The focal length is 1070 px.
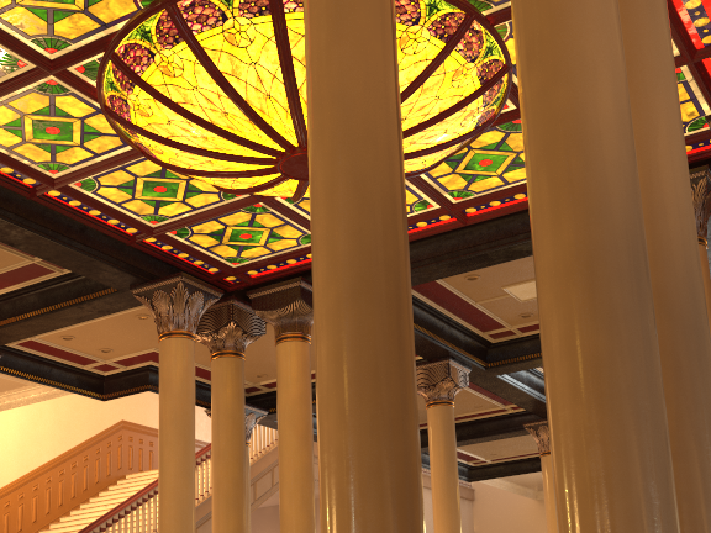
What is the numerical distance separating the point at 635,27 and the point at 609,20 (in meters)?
0.85

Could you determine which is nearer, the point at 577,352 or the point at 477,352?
the point at 577,352

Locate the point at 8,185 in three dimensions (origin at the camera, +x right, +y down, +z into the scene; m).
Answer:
(-2.91, -0.66, 9.13)

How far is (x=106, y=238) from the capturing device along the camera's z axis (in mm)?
10149

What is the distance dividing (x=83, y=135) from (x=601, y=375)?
6.26 meters

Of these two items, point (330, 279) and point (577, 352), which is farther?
point (330, 279)

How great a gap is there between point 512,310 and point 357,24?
9204mm

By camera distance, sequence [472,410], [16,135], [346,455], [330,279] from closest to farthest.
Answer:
[346,455]
[330,279]
[16,135]
[472,410]

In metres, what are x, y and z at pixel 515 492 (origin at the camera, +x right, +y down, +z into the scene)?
(3.85, 5.32, 24.82)

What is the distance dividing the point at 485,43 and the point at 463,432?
11.6m

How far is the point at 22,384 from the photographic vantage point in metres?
15.1

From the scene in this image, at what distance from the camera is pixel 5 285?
1133 centimetres

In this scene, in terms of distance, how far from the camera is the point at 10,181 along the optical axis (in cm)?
912

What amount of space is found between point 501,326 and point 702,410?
9693 millimetres

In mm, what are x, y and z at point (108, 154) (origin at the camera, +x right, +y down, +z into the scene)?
(-2000, -881, 8827)

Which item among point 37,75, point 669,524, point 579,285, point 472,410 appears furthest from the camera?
point 472,410

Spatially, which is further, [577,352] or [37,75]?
[37,75]

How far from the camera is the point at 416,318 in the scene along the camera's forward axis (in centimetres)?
1252

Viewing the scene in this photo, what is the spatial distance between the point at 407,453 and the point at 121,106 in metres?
5.00

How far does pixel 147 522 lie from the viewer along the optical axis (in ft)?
52.8

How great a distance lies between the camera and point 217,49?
7.02 m

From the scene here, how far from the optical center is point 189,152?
7877 millimetres

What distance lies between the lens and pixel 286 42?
273 inches
